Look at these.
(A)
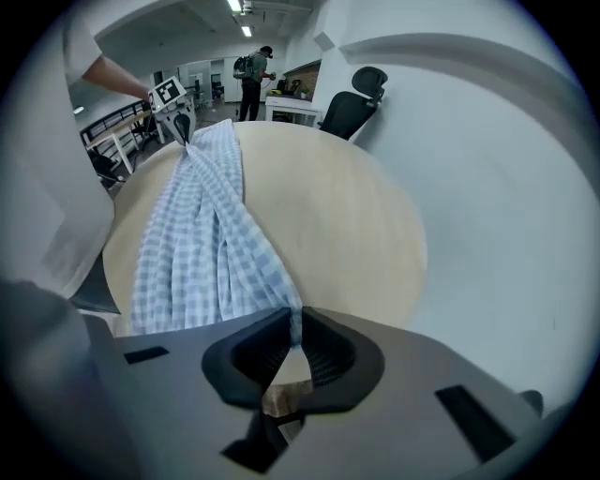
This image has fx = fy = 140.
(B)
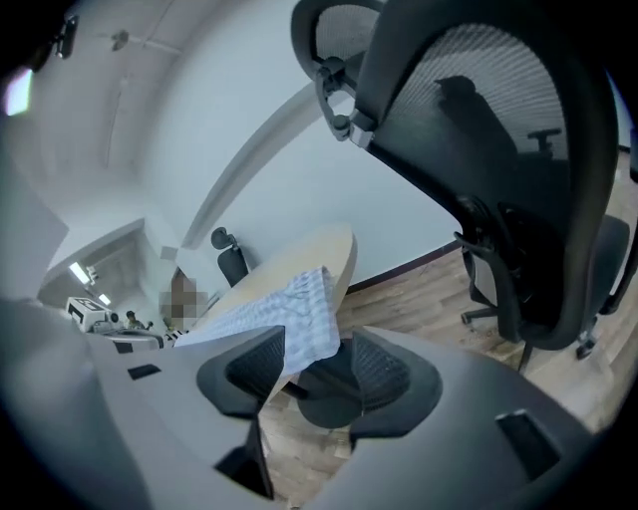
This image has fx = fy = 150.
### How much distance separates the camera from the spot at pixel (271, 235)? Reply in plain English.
Roughly 1.294m.

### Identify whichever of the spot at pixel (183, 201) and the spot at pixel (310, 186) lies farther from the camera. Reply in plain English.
The spot at pixel (183, 201), by depth.

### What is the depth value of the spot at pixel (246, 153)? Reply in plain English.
Approximately 0.971m.

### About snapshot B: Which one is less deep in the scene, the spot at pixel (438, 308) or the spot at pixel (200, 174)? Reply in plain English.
The spot at pixel (438, 308), it seems.

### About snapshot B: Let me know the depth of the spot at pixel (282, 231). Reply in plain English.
The depth is 1.249m.

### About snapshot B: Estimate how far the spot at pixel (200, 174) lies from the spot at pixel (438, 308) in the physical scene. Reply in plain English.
2.021m

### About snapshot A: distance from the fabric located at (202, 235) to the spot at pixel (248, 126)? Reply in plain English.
Roughly 0.652m.

